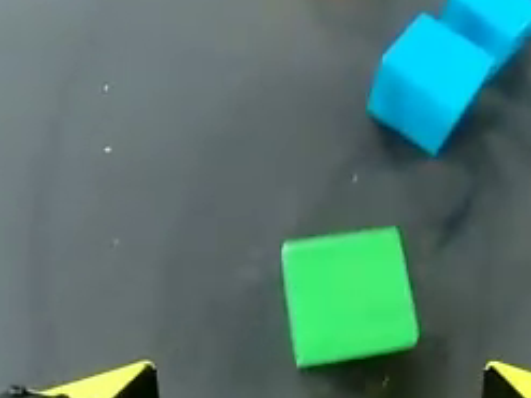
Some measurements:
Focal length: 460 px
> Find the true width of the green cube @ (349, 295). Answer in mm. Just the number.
30
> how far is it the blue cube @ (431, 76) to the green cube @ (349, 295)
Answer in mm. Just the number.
73
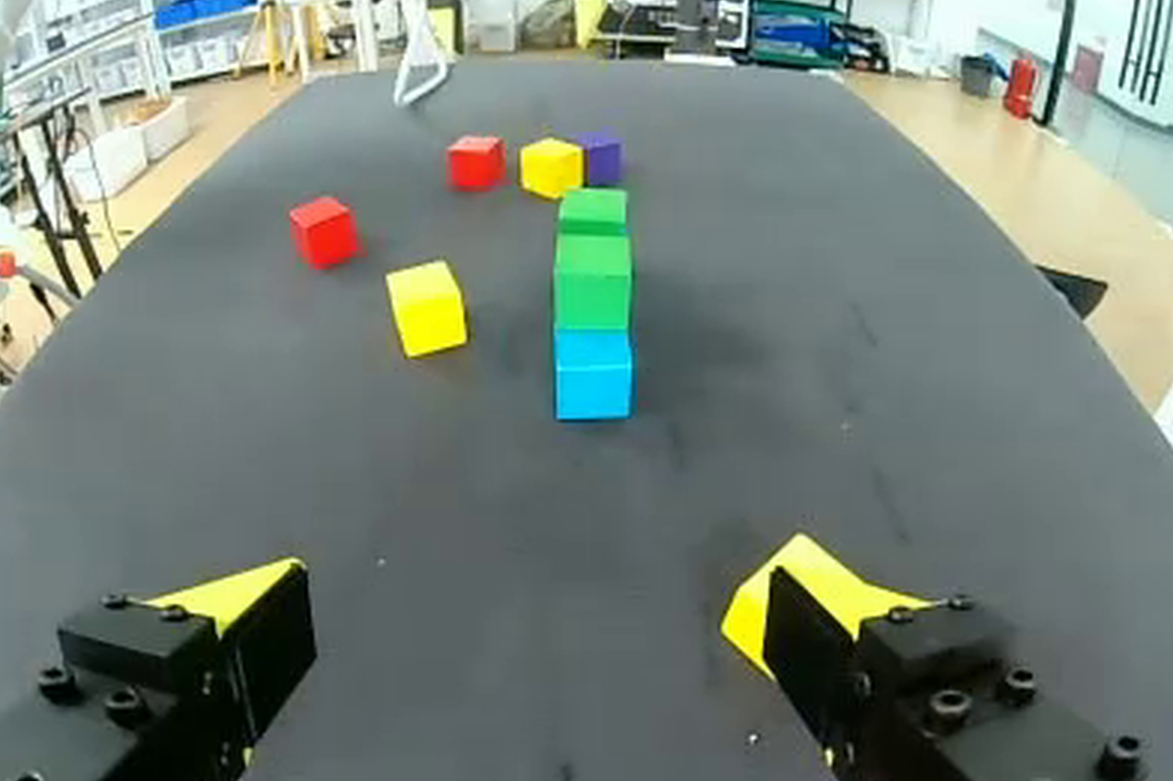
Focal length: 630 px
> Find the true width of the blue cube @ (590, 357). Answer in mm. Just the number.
29
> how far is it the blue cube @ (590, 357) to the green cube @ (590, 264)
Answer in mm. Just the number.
37
